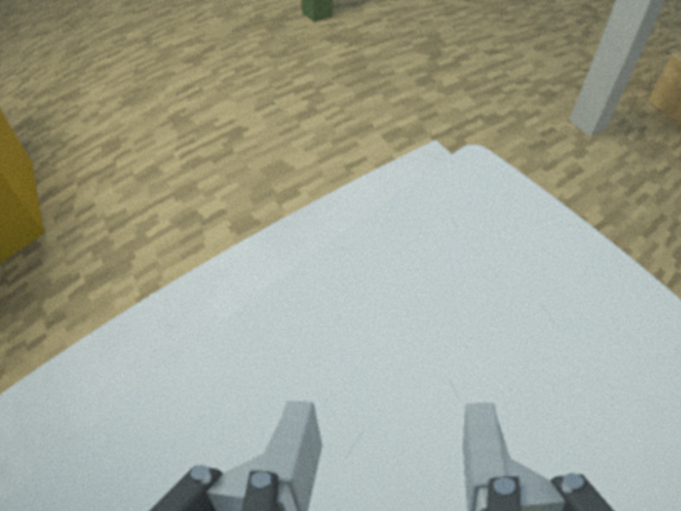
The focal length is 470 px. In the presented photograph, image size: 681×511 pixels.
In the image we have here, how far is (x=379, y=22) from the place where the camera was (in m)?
1.651

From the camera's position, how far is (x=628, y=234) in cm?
106.4

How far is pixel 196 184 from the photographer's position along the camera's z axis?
1211 mm

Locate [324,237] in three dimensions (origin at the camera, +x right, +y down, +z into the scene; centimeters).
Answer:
(-1.0, -1.1, 28.9)

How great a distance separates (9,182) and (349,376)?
1.160 m

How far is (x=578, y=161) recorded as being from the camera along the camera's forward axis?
3.982 ft

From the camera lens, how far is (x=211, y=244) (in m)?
1.100

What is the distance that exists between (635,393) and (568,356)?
47mm

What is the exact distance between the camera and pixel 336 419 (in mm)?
227

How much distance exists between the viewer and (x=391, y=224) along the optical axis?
0.959ft

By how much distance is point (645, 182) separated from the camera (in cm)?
116.5

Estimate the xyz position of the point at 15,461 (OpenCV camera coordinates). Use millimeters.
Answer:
(-196, 116, 215)

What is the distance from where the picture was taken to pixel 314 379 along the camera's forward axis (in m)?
0.239

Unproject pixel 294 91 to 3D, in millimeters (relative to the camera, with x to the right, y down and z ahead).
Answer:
(-154, -511, 1414)
